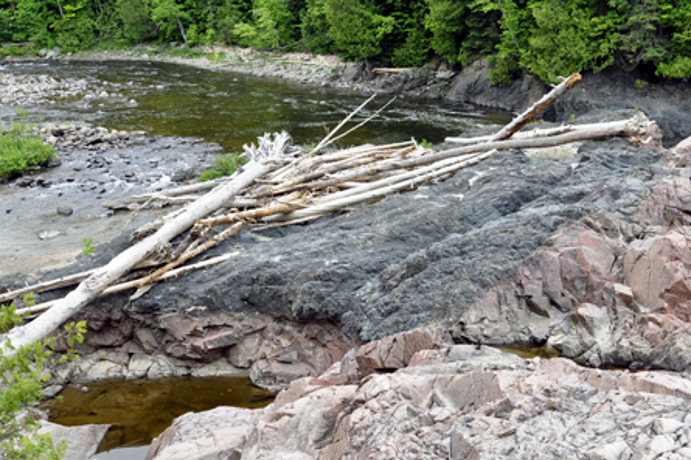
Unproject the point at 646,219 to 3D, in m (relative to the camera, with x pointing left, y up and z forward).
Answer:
(-4.85, 0.16, 9.71)

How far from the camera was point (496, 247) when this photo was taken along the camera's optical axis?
901cm

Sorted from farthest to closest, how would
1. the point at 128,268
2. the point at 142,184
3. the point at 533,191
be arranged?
the point at 142,184 → the point at 533,191 → the point at 128,268

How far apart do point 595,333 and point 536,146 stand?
7.94m

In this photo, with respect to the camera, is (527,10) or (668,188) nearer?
(668,188)

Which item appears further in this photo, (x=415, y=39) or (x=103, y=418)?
(x=415, y=39)

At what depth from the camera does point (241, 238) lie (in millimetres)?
11269

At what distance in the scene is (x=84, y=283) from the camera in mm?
9059

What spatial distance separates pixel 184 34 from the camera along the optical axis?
53.3 metres

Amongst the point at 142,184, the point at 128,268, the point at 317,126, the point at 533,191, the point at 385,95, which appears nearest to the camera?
the point at 128,268

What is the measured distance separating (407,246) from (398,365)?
10.5 ft

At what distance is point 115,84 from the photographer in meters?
38.1

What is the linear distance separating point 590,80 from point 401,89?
38.9ft

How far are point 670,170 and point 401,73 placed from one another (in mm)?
26223

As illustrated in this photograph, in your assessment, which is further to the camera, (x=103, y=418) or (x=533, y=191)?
(x=533, y=191)

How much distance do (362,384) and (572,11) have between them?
24.9 meters

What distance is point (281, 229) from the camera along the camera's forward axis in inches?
473

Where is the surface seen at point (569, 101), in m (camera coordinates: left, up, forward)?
(-9.98, 5.72, 26.85)

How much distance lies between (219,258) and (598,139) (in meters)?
9.99

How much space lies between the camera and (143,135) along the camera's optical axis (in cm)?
2493

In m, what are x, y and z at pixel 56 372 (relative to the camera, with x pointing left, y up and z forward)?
(4.51, -2.22, 9.49)

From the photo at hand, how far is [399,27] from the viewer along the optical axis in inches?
1500

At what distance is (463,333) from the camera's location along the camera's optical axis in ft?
26.6
